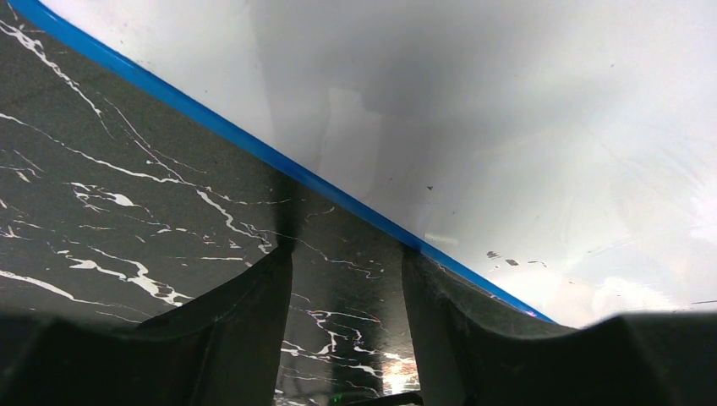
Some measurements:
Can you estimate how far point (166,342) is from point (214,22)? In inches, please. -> Measured point to point, point (214,22) and point (166,342) are 2.5 inches apart.
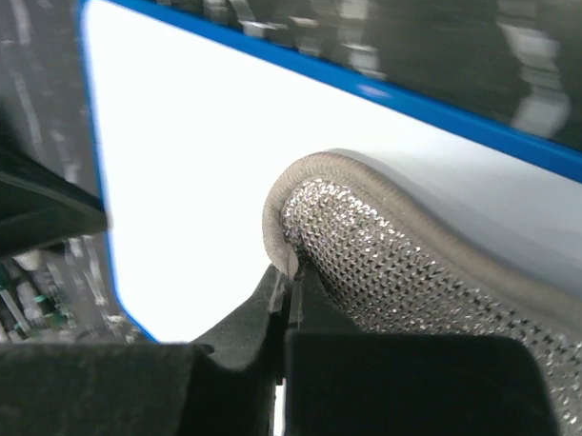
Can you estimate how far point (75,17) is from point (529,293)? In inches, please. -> Measured point to point, point (529,293) and point (75,17) are 9.2 inches apart.
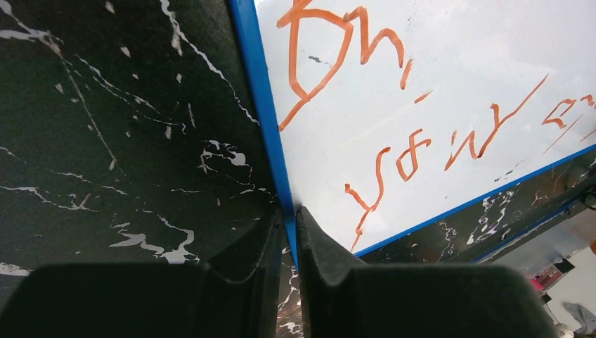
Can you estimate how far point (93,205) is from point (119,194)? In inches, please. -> Measured point to point, point (119,194) and point (93,205) are 0.4 inches apart.
